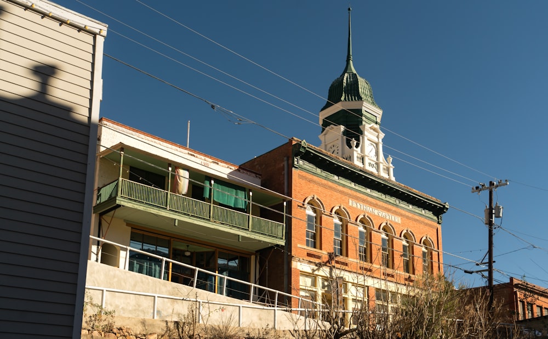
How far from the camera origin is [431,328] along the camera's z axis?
1584 centimetres

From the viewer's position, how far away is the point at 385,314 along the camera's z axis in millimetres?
15539

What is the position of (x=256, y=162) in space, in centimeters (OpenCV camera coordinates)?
(-88, -37, 3198)

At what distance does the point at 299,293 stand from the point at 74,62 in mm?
18169

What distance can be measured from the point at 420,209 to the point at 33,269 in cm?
2924

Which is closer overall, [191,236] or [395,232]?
[191,236]

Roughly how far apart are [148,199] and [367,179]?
43.0 ft

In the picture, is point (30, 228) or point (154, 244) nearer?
point (30, 228)

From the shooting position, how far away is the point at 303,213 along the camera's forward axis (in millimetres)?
29938

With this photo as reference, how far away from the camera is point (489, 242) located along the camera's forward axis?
32.1m

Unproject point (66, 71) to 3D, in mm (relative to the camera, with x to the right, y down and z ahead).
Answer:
(-3785, -1790, 11789)

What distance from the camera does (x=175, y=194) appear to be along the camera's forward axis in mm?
25312

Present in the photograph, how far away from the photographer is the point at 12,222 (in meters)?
10.3

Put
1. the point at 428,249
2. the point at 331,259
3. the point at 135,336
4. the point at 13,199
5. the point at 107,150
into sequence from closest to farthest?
the point at 13,199, the point at 135,336, the point at 107,150, the point at 331,259, the point at 428,249

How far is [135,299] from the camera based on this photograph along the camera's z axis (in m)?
18.5

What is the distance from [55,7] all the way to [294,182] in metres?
18.5

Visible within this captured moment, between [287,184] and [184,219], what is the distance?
6.16 metres

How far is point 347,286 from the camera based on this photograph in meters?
30.2

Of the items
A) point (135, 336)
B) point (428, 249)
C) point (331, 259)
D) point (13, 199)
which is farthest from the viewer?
point (428, 249)

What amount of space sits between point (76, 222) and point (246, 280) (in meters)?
18.6

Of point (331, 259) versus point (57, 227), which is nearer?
point (57, 227)

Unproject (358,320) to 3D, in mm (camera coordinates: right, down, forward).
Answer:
(1988, 3556, 15312)

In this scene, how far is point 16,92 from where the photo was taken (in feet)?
36.1
